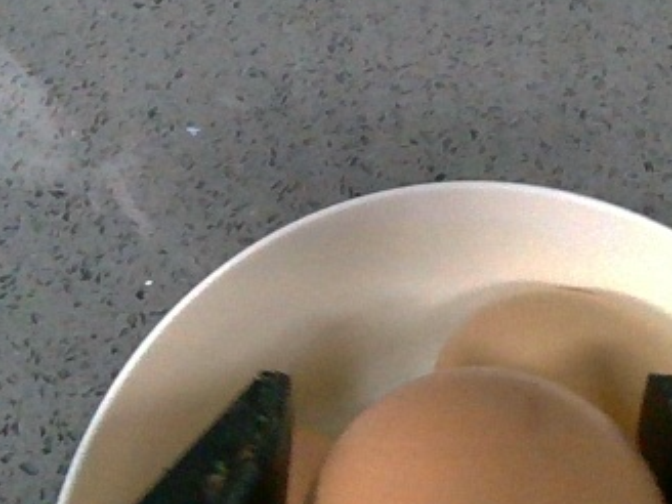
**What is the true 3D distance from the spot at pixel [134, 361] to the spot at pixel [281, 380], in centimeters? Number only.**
3.5

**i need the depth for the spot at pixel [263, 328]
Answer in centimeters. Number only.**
13.6

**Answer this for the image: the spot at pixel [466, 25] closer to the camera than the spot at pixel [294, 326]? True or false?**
false

